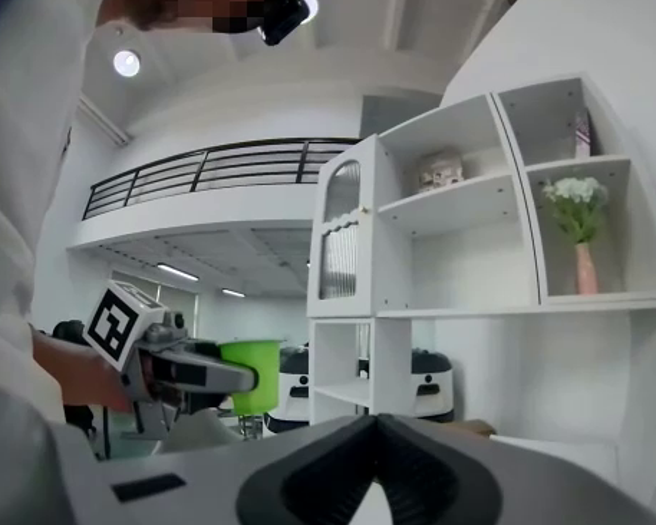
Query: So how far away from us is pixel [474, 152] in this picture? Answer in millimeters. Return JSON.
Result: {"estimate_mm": 682}
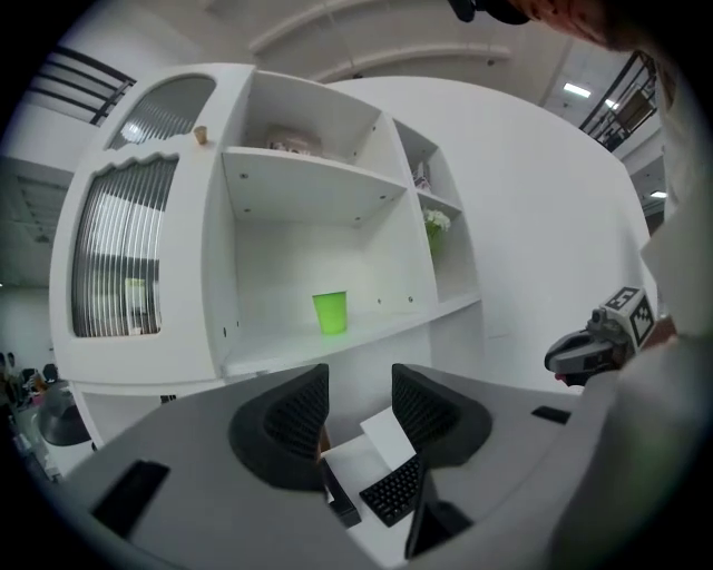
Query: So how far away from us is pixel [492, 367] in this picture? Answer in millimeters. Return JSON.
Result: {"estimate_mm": 674}
